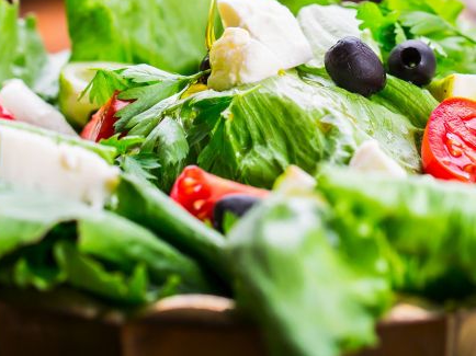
Tell me the distance between the camera and the white cheese chunk located at (53, 167). (in millimeters)
Roughly 537 millimetres

